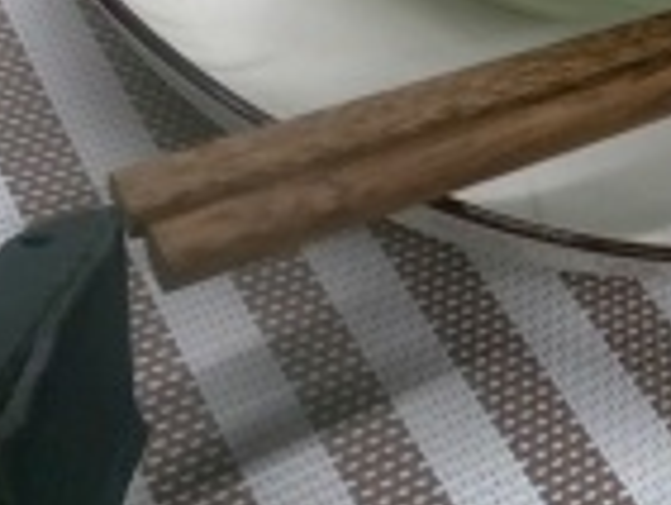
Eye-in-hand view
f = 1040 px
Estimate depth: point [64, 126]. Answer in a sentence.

In this image, the depth of point [64, 126] is roughly 157 mm.

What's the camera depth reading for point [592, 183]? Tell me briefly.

The depth at point [592, 183] is 168 mm.

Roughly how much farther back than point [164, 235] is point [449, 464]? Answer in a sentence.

The additional distance from the camera to point [449, 464], beyond point [164, 235], is 54 mm.

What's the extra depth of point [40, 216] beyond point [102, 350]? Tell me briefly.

The extra depth of point [40, 216] over point [102, 350] is 59 mm.

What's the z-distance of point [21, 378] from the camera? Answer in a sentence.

Relative to the camera, point [21, 378] sits at a depth of 73 mm.

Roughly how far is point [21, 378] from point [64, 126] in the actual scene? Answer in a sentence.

In the real scene, point [21, 378] and point [64, 126] are separated by 91 mm, point to point.

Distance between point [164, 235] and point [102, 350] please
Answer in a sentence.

The segment joining point [164, 235] and point [102, 350] has a length of 12 mm.

